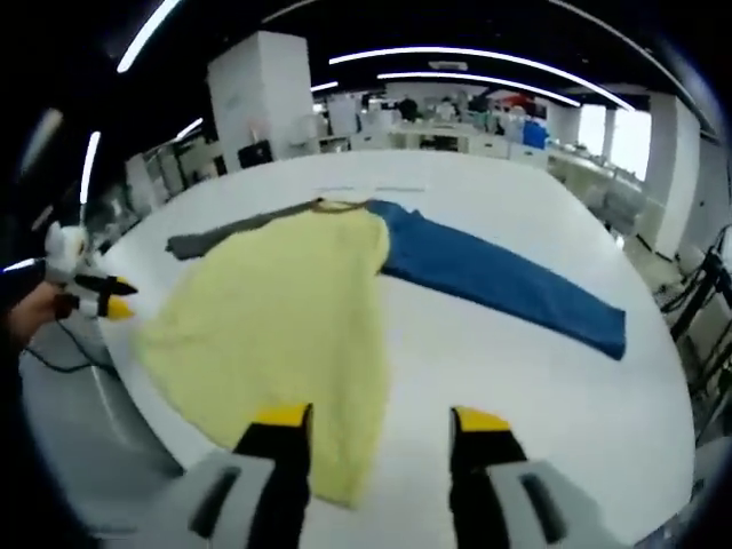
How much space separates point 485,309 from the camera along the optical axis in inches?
8.16

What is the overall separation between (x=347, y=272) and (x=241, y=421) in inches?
7.19

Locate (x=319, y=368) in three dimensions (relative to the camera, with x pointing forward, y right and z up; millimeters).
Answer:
(183, -45, -61)

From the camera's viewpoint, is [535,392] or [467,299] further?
[467,299]

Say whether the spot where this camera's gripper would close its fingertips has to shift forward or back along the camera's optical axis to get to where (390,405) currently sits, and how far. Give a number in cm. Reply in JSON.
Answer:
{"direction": "forward", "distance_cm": 2.9}

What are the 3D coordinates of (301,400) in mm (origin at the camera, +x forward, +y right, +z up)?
(164, -57, -82)

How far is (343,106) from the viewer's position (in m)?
1.95

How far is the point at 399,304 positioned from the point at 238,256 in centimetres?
25.6

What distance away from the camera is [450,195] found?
1.478 ft

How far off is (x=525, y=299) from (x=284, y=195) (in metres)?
0.58

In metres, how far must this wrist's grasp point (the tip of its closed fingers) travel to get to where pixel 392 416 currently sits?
0.04

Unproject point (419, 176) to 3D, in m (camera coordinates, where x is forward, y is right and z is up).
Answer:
(0.558, 0.111, 0.299)

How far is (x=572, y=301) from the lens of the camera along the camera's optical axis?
201mm

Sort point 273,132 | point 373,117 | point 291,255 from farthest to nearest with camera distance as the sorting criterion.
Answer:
point 273,132, point 373,117, point 291,255

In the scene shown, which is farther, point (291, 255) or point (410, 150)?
point (410, 150)

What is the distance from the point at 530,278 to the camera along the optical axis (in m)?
0.24

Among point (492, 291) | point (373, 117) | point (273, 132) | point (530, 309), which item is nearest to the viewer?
point (530, 309)

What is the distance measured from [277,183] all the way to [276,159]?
2.34 m

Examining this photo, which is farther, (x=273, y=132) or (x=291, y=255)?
(x=273, y=132)

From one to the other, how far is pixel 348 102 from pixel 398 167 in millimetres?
2066

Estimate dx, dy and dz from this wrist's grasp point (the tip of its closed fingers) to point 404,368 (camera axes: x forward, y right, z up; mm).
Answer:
(49, 10, -2)

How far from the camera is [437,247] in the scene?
0.30 metres

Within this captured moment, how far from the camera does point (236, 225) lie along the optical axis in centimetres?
44.4

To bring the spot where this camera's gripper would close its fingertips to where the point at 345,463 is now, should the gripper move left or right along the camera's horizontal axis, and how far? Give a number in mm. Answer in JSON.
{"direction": "left", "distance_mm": 31}

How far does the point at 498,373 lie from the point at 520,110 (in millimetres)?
5768

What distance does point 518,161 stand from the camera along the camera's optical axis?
68.74 inches

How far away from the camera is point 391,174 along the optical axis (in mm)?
591
